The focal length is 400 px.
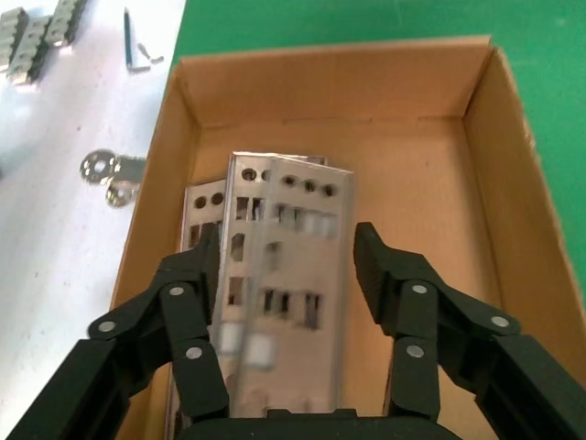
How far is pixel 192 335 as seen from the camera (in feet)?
0.318

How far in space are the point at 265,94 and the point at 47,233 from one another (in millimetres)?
277

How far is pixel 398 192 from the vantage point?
238 millimetres

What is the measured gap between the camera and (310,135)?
261mm

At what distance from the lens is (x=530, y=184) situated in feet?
0.611

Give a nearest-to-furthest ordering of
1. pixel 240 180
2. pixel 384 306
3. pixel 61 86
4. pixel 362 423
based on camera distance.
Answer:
pixel 362 423 < pixel 384 306 < pixel 240 180 < pixel 61 86

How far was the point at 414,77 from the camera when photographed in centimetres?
23.6

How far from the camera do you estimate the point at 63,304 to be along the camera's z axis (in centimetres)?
34.0

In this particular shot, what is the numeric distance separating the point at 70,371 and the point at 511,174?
0.665 feet

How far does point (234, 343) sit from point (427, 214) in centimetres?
12.8

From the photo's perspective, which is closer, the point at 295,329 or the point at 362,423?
the point at 362,423

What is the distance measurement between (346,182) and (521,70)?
0.157 m

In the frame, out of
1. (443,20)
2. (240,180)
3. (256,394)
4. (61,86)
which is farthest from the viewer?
(61,86)

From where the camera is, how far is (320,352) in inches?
7.44

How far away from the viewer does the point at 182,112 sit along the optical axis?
24.3 centimetres

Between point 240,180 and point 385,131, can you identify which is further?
point 385,131

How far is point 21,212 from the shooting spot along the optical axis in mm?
389

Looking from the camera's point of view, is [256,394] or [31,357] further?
[31,357]

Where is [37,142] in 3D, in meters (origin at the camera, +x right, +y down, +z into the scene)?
(-0.293, -0.089, 0.433)

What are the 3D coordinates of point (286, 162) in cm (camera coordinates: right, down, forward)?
(-0.4, -3.1, 21.9)

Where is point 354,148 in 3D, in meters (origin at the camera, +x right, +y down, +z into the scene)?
(0.038, -0.045, 0.255)

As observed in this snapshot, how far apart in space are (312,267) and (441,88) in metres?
0.132

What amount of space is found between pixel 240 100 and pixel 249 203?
0.255 feet
